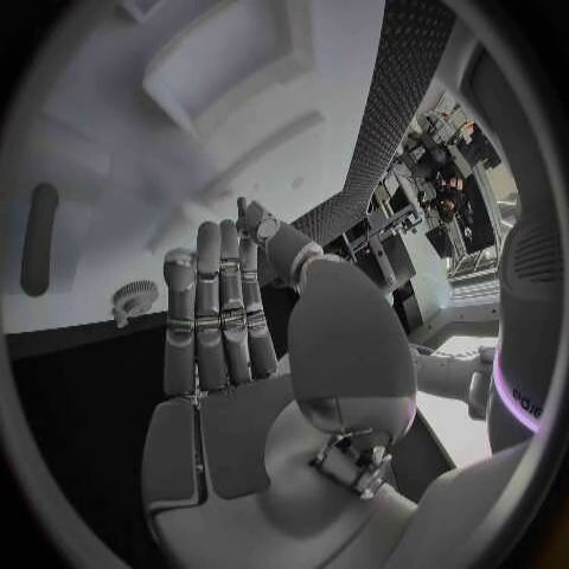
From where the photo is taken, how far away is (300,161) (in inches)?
5.45

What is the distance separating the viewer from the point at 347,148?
15.2 centimetres

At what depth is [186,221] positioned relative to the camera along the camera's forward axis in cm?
12.6

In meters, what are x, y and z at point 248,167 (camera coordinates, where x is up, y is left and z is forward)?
(0.075, 0.026, 0.115)

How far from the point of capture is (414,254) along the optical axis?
96.50 inches

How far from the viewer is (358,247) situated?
1167 millimetres

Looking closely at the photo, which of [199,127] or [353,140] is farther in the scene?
[353,140]

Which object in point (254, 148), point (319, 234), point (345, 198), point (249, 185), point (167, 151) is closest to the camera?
point (167, 151)

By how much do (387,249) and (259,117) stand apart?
1417mm

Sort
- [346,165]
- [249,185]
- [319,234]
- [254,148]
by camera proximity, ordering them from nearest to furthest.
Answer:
[254,148] < [249,185] < [346,165] < [319,234]

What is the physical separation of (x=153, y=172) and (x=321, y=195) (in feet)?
0.728

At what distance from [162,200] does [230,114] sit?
0.068 meters

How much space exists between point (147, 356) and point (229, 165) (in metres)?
0.397

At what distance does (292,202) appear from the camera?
204 mm

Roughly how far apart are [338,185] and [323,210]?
7.2cm

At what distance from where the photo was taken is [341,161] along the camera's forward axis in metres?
0.171

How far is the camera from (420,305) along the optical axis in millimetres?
2649

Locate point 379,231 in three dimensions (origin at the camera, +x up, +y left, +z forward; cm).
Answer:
(33.1, -79.2, 109.6)

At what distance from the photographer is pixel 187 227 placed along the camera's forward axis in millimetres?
134

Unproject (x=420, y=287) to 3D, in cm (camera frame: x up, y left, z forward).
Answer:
(-6.0, -291.0, 255.7)

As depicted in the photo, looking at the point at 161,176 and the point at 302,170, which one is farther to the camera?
the point at 302,170

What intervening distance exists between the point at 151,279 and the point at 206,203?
0.117 m

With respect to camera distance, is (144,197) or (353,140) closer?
(144,197)
